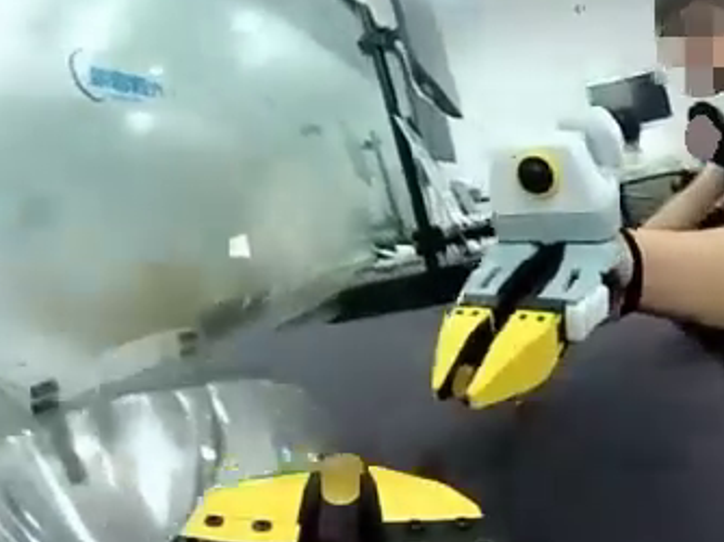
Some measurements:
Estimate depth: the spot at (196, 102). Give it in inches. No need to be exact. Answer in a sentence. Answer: Its depth is about 37 inches.
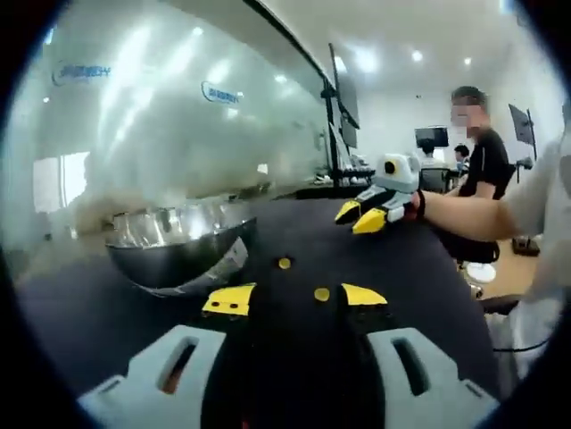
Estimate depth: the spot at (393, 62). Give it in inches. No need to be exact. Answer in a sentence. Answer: Its depth is about 89 inches.
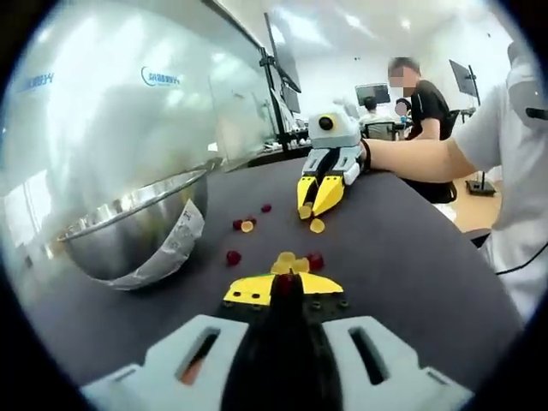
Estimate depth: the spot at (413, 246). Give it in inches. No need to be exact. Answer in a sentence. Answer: Its depth is about 5 inches.
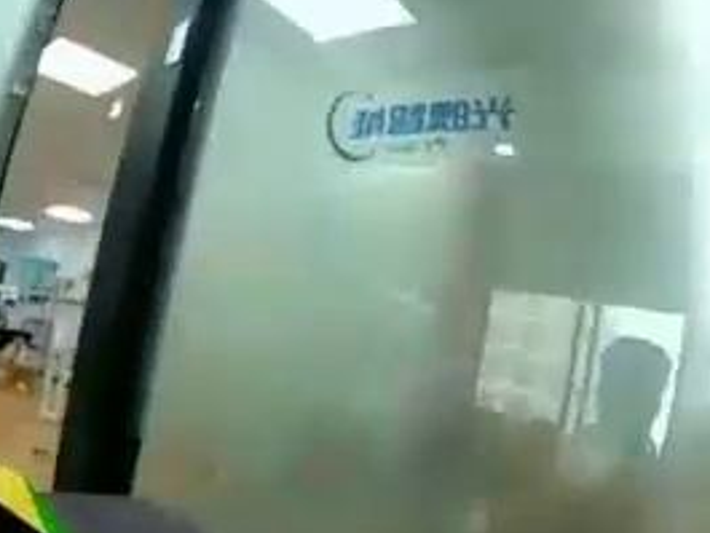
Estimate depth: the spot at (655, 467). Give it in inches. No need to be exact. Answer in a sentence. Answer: Its depth is about 17 inches.
